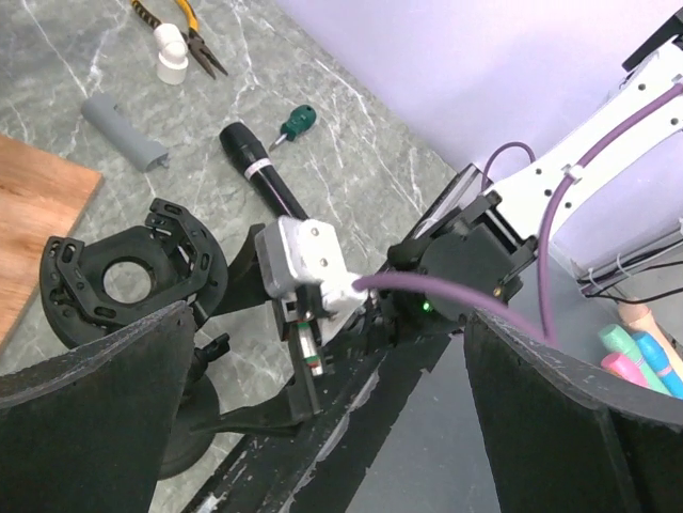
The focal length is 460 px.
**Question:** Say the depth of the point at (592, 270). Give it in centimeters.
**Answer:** 80.1 cm

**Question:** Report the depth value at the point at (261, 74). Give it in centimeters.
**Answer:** 70.6 cm

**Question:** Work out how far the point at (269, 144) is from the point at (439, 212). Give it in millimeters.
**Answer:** 284 mm

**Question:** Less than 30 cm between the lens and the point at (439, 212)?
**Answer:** no

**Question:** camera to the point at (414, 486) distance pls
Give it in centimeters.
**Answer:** 49.9 cm

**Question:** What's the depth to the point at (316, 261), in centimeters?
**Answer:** 24.9 cm

